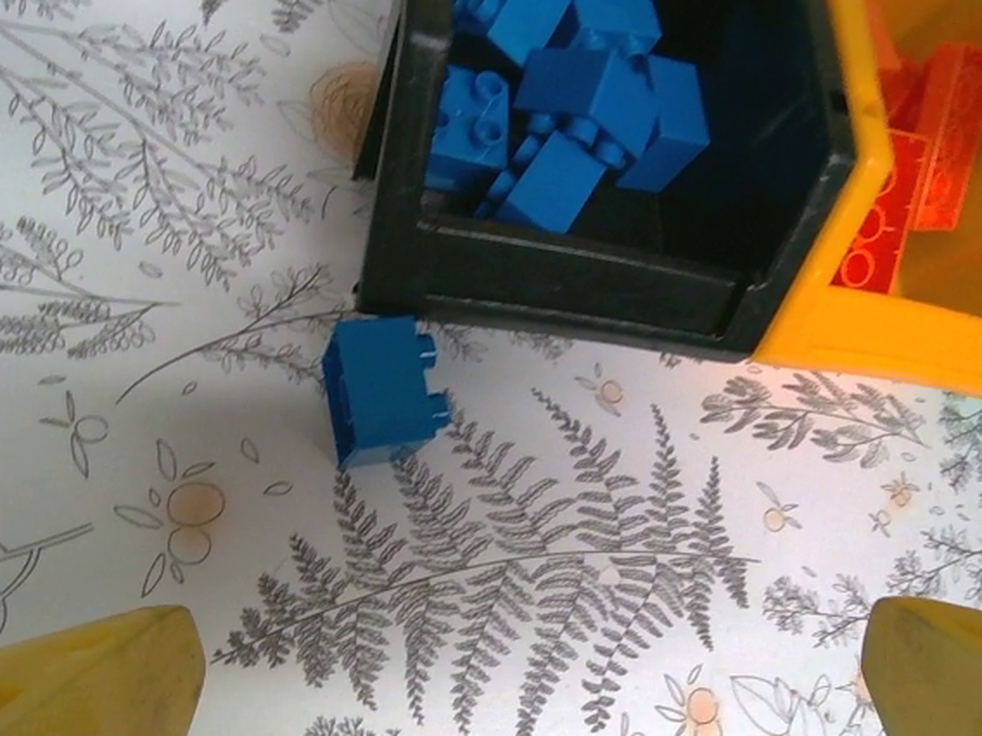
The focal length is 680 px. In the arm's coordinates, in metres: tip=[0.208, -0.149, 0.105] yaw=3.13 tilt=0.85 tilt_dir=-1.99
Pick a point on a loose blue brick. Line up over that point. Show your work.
Loose blue brick: pixel (381, 389)
Going straight down, the gripper lands at: (387, 621)
Gap right in the picture ≈ -0.011 m
Gap up in the picture ≈ 0.053 m
Picture right, in the arm's axes = (cos(yaw), sin(yaw)) = (cos(3.13), sin(3.13)) = (-1.000, 0.012)
Picture up, in the arm's axes = (-sin(yaw), cos(yaw)) = (-0.012, -1.000)
Move = gap right × picture right + gap up × picture up = -0.011 × (-1.000, 0.012) + 0.053 × (-0.012, -1.000) = (0.010, -0.053) m
Goal = tip + move = (0.208, -0.149) + (0.010, -0.053) = (0.218, -0.202) m
Length of the move = √(0.010² + (-0.053)²) = 0.054 m
Lined up before moving (within 0.02 m)? 0.054 ≥ 0.02, so no
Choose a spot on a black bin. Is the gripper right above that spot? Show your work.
Black bin: pixel (550, 291)
Going straight down, the gripper lands at: (387, 621)
Gap right in the picture ≈ 0.031 m
Gap up in the picture ≈ 0.083 m
Picture right, in the arm's axes = (cos(yaw), sin(yaw)) = (cos(3.13), sin(3.13)) = (-1.000, 0.012)
Picture up, in the arm's axes = (-sin(yaw), cos(yaw)) = (-0.012, -1.000)
Move = gap right × picture right + gap up × picture up = 0.031 × (-1.000, 0.012) + 0.083 × (-0.012, -1.000) = (-0.032, -0.083) m
Goal = tip + move = (0.208, -0.149) + (-0.032, -0.083) = (0.176, -0.232) m
Length of the move = √((-0.032)² + (-0.083)²) = 0.089 m
Lined up (within 0.02 m)? 0.089 ≥ 0.02, so no
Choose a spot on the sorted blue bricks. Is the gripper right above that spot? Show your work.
Sorted blue bricks: pixel (593, 101)
Going straight down, the gripper lands at: (387, 621)
Gap right in the picture ≈ 0.040 m
Gap up in the picture ≈ 0.138 m
Picture right, in the arm's axes = (cos(yaw), sin(yaw)) = (cos(3.13), sin(3.13)) = (-1.000, 0.012)
Picture up, in the arm's axes = (-sin(yaw), cos(yaw)) = (-0.012, -1.000)
Move = gap right × picture right + gap up × picture up = 0.040 × (-1.000, 0.012) + 0.138 × (-0.012, -1.000) = (-0.042, -0.138) m
Goal = tip + move = (0.208, -0.149) + (-0.042, -0.138) = (0.166, -0.287) m
Length of the move = √((-0.042)² + (-0.138)²) = 0.144 m
Lined up (within 0.02 m)? 0.144 ≥ 0.02, so no
